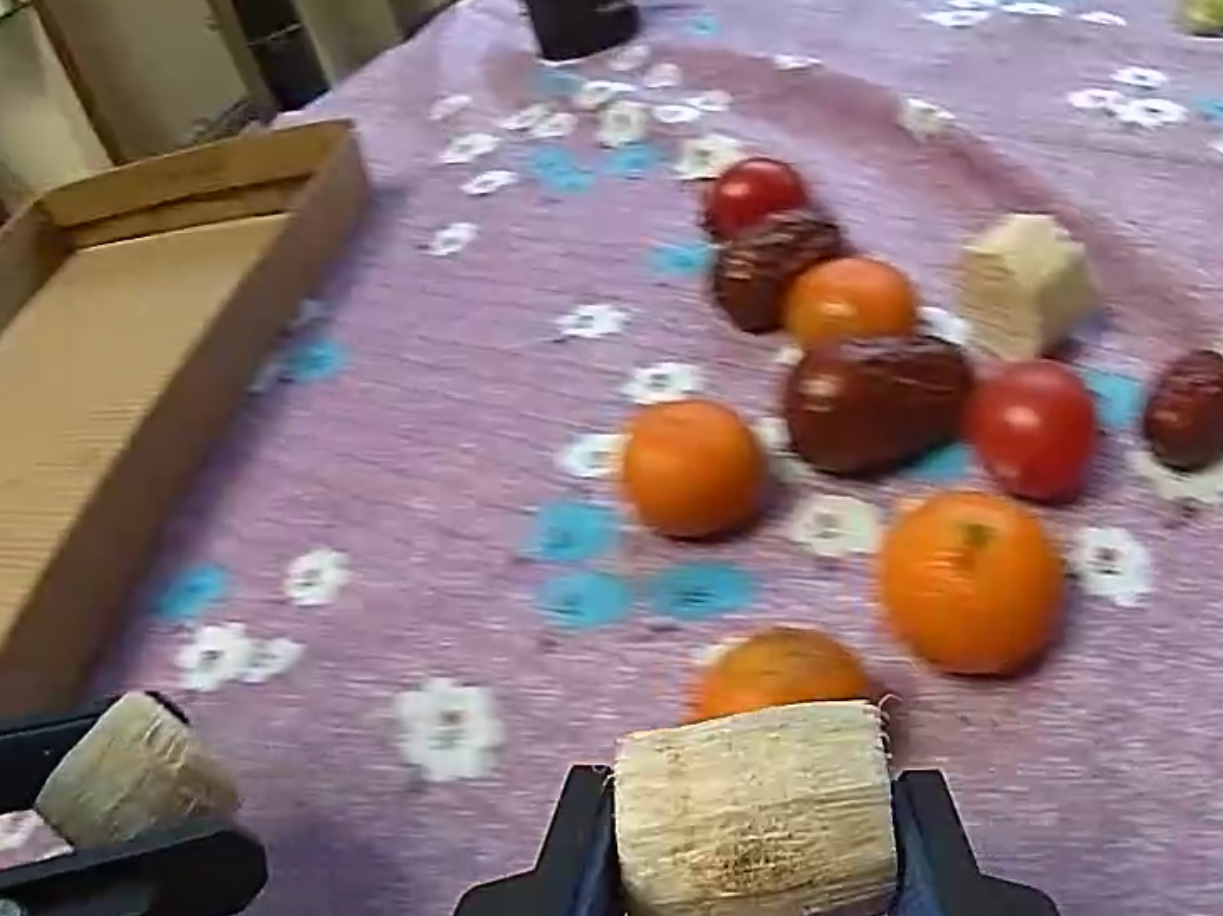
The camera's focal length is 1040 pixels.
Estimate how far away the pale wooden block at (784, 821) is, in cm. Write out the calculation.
True size ≈ 2.9 cm
Edges: (618, 847), (890, 806)
Size in the image = sqrt((890 - 618)^2 + (847 - 806)^2) = 275 px
Depth = focal length * true size / size in the image = 1040 * 2.9 / 275 = 11.0 cm
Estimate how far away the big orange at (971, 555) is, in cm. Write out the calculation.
True size ≈ 3.5 cm
Edges: (971, 490), (971, 675)
Size in the image = 675 - 490 = 185 px
Depth = focal length * true size / size in the image = 1040 * 3.5 / 185 = 19.7 cm
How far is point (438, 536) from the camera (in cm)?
26.0
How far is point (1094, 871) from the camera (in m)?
0.168
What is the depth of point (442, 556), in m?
0.254
